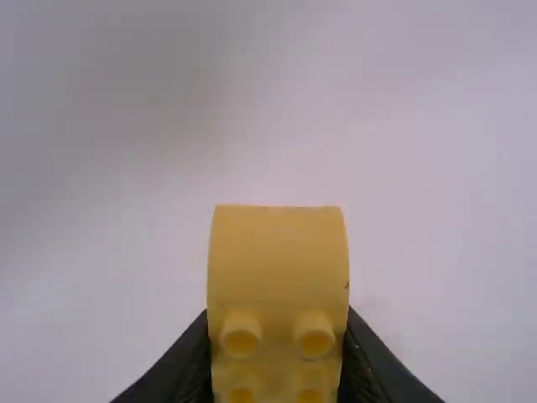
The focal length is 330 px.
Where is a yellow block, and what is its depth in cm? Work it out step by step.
Pixel: (278, 281)
Edge pixels: (207, 303), (347, 303)
Span in pixels = 347 - 207 = 140 px
Actual span ≈ 3.2 cm
Distance from the camera = focal length · actual span / span in pixels = 330 · 3.2 / 140 = 7.5 cm
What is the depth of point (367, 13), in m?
0.17
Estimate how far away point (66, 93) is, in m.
0.15
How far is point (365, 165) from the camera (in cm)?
20.3
